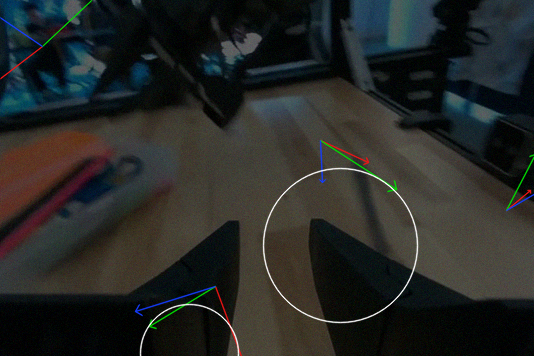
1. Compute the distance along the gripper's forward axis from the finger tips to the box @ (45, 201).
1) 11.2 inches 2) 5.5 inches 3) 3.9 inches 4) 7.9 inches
4
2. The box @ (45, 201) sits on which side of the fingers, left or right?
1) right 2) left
2
